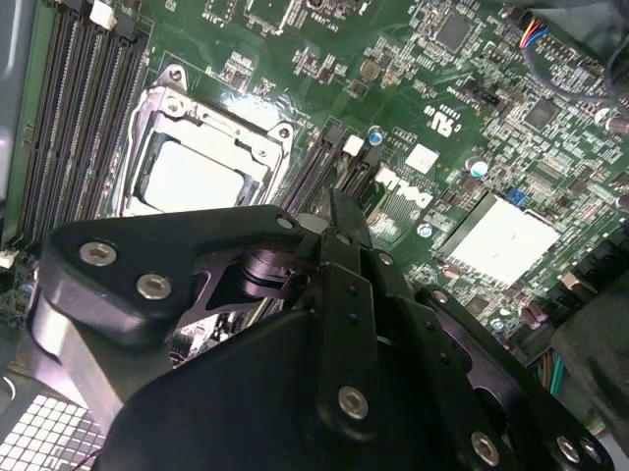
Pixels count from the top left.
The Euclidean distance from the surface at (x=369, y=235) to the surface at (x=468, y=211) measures 3.6 in.
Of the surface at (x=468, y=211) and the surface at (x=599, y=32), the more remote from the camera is the surface at (x=468, y=211).
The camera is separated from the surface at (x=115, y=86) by 7.1 in.
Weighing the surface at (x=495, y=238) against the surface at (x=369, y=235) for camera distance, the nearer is the surface at (x=369, y=235).
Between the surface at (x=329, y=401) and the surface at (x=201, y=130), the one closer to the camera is the surface at (x=329, y=401).
